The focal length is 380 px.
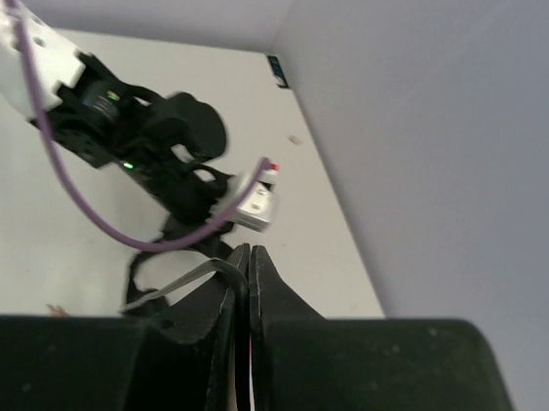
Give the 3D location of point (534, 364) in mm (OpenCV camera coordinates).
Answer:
(361, 221, 527)

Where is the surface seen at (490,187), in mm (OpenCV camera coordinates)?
(318, -26, 564)

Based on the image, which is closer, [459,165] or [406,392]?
[406,392]

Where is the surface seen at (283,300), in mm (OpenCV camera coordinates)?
(2, 22, 90)

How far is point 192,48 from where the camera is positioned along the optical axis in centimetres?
87.1

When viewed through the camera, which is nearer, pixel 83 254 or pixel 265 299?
pixel 265 299

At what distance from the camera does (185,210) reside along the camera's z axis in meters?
0.441

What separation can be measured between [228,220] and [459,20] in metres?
0.470

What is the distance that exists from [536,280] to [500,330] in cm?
9.6

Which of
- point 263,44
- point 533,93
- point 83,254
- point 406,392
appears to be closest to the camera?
point 406,392

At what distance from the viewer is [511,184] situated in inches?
21.23

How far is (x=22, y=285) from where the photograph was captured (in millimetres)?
507

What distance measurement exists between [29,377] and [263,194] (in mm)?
395

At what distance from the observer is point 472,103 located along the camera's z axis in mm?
578

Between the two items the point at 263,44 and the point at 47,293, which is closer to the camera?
the point at 47,293

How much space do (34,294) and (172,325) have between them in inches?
21.47

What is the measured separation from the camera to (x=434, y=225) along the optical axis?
64.8 cm

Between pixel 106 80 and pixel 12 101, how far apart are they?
0.273 ft

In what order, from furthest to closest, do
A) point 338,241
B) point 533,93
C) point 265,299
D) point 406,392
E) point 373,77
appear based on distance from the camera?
point 338,241 → point 373,77 → point 533,93 → point 265,299 → point 406,392

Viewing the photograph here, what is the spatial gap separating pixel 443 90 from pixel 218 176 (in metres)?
0.409

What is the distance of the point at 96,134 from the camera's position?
36.7 centimetres

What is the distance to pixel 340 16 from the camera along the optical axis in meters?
0.793

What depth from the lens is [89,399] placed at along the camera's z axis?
29mm
